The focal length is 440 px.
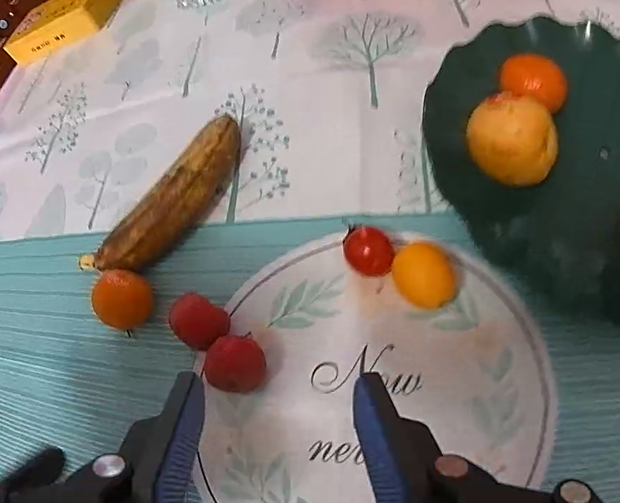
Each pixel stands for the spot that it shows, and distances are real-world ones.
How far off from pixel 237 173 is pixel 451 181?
148 mm

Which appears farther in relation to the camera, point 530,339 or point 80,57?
point 80,57

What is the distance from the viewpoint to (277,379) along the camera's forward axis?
0.23m

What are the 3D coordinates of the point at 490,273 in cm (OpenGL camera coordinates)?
(10.1, -1.2, -22.7)

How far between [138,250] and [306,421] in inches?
5.88

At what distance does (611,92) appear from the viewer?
24.4 centimetres

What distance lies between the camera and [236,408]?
22.8 cm

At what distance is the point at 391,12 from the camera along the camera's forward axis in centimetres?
34.2

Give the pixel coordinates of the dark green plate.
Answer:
(594, 209)

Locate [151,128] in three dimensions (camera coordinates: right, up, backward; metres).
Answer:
(-0.136, 0.108, -0.348)

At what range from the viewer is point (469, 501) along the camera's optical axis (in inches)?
2.62

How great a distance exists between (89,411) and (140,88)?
0.30m

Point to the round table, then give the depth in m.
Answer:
[50,124], 0.408 m

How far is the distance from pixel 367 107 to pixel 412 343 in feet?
0.56

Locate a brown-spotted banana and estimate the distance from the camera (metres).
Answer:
[174, 198], 0.266 metres

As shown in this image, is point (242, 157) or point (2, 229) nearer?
point (242, 157)

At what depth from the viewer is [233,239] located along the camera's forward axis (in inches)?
10.88

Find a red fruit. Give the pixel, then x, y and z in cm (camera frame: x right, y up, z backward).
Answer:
[234, 362], at (-3.8, -5.6, -21.2)

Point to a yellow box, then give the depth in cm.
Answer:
[64, 22], 45.9 cm

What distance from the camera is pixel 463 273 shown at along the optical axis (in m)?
0.23

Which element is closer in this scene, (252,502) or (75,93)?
(252,502)

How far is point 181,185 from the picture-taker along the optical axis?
26.8 centimetres
